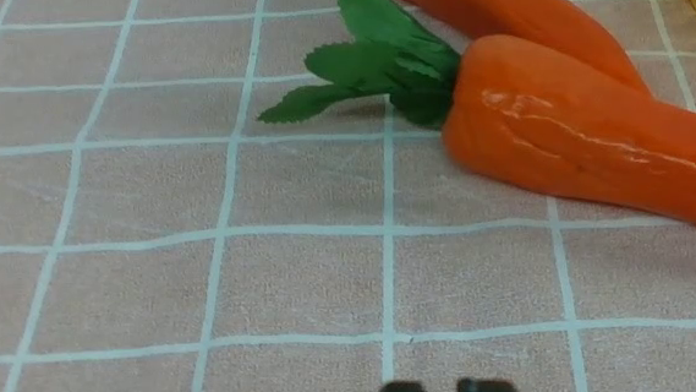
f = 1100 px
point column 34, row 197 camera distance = 33.8 cm
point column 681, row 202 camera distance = 29.3 cm
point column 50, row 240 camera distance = 32.2 cm
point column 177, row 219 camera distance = 32.4 cm
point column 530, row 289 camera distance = 29.2 cm
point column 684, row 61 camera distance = 35.9 cm
